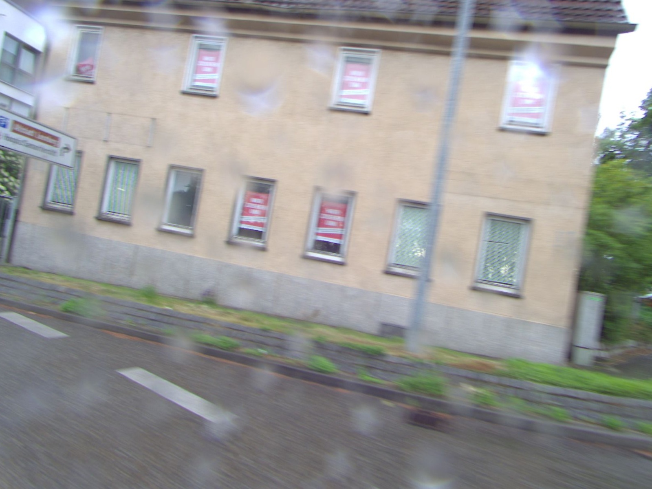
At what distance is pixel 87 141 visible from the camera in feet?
33.7

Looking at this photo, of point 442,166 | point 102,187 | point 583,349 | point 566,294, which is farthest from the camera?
point 102,187

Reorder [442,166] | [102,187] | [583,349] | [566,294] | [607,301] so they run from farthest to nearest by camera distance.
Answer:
1. [102,187]
2. [607,301]
3. [583,349]
4. [566,294]
5. [442,166]

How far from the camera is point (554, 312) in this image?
7.52 metres

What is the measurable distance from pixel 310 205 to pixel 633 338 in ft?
30.3

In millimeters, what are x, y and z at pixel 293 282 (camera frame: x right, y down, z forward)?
(-699, 792, 8804)

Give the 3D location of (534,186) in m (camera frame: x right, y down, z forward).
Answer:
(4.11, -1.11, 7.75)

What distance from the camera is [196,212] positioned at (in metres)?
9.53

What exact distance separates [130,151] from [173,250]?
2.63m

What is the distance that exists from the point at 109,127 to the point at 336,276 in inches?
261

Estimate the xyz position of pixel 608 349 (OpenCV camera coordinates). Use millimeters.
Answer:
(6595, 2367, 8948)

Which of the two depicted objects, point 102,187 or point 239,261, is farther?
point 102,187

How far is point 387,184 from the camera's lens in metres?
8.45

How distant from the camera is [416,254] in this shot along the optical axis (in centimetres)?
832

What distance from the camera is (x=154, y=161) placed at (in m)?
9.85

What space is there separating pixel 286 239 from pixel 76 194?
5.41m

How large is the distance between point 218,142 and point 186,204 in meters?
2.13

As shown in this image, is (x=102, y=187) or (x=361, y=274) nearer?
(x=361, y=274)

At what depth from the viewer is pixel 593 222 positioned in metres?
8.75

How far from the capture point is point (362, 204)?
8565 mm

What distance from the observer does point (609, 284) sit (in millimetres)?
9327

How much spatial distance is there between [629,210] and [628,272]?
4.59ft
